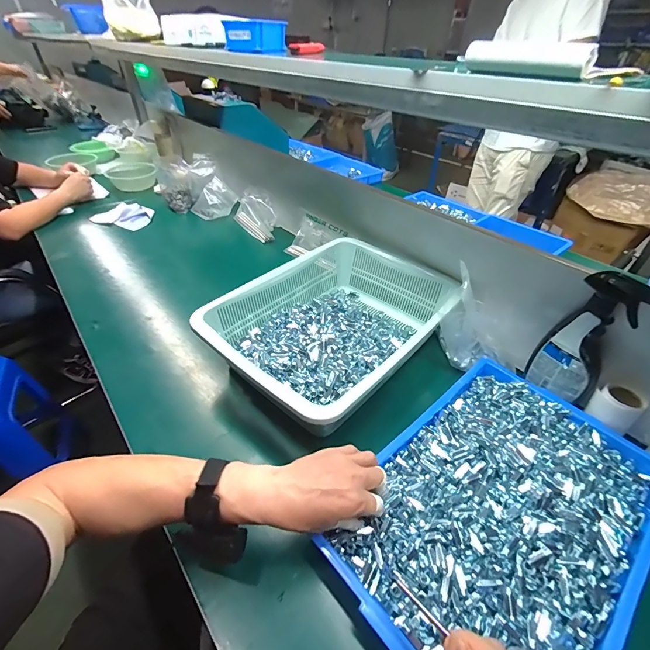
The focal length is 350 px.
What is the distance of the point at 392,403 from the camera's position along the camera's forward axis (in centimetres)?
60.0

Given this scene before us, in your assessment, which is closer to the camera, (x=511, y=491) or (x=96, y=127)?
(x=511, y=491)

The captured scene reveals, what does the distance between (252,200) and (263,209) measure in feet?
0.151

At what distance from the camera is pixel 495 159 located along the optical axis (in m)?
1.611

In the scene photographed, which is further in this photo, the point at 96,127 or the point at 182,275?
the point at 96,127

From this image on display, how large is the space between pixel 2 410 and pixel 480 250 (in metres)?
1.245

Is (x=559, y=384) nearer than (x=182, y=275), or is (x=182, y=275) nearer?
(x=559, y=384)

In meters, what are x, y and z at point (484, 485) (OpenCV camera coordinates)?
(0.203, 0.204, 0.445)

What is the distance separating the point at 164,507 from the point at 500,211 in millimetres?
1800

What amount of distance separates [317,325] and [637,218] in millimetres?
2145

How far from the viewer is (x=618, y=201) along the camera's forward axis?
1.952m

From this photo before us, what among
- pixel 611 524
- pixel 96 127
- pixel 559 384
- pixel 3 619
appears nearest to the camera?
pixel 3 619

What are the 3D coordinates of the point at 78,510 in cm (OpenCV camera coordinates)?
(-23.6, 17.7, 33.4)

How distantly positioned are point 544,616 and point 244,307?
582 mm

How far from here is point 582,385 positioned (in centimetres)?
54.0

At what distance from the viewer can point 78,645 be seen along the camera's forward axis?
0.486 metres

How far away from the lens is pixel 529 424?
20.26 inches

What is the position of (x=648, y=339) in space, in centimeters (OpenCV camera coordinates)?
(45.1, 2.0, 48.7)

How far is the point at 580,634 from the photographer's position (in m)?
0.345

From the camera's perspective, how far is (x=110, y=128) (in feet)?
6.421

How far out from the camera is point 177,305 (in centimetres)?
80.3

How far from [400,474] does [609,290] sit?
379 mm

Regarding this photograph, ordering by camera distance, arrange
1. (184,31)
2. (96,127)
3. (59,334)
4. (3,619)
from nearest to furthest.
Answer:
(3,619), (184,31), (59,334), (96,127)
